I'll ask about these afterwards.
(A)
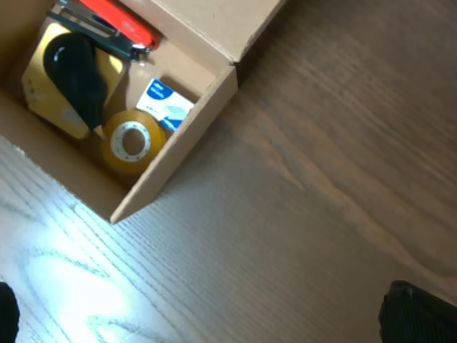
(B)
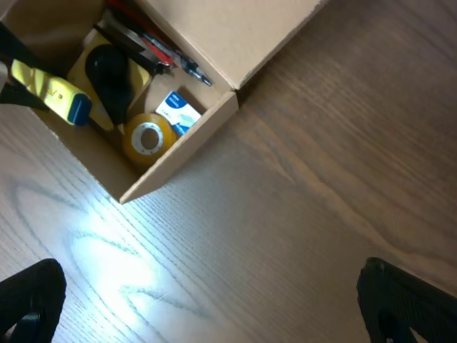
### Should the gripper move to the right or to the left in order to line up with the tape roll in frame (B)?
Left.

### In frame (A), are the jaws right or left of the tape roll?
Right.

